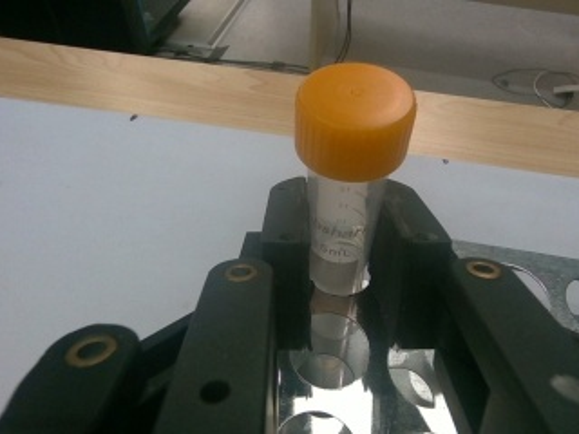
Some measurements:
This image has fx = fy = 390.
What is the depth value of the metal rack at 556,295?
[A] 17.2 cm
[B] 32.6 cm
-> A
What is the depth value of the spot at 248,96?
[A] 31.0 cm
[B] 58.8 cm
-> A
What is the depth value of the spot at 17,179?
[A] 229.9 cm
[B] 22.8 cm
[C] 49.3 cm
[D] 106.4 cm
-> B
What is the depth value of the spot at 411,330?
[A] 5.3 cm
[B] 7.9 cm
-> B
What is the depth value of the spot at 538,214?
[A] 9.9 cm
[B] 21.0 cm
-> B
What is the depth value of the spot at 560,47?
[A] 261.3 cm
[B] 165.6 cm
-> B
